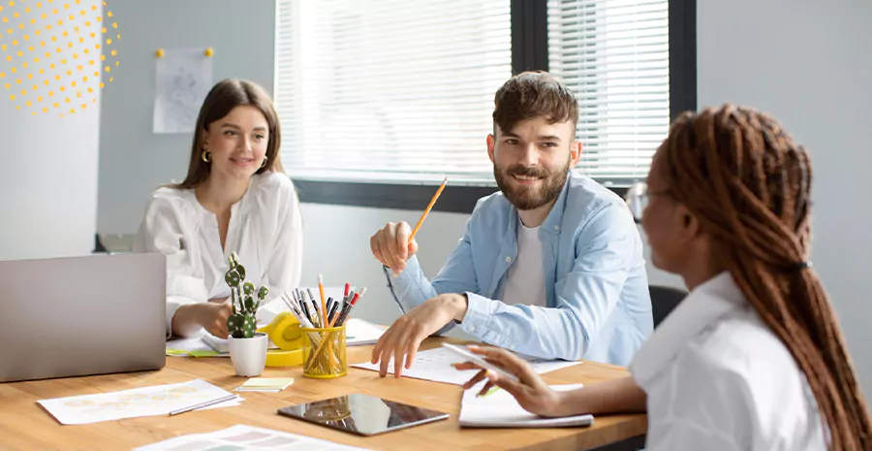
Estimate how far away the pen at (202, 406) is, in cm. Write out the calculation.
Edges: (168, 415), (237, 395)
Actual size parallel to the image plane ≈ 11.6 cm
Size in pixels = √((237 - 168)² + (415 - 395)²) = 72 px
Focal length ≈ 890 px
Distance = focal length × actual size / size in pixels = 890 × 11.6 / 72 = 143.4 cm
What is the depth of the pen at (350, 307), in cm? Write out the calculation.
Edges: (363, 287), (336, 327)
Actual size parallel to the image plane ≈ 9.2 cm
Size in pixels = √((363 - 336)² + (327 - 287)²) = 48 px
Distance = focal length × actual size / size in pixels = 890 × 9.2 / 48 = 170.6 cm
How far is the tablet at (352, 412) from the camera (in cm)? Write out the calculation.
Edges: (277, 411), (448, 416)
Actual size parallel to the image plane ≈ 26.3 cm
Size in pixels = √((448 - 277)² + (416 - 411)²) = 171 px
Distance = focal length × actual size / size in pixels = 890 × 26.3 / 171 = 136.9 cm
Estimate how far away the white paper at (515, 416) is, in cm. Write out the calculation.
Edges: (458, 417), (593, 417)
Actual size parallel to the image plane ≈ 20.4 cm
Size in pixels = 593 - 458 = 135 px
Distance = focal length × actual size / size in pixels = 890 × 20.4 / 135 = 134.5 cm
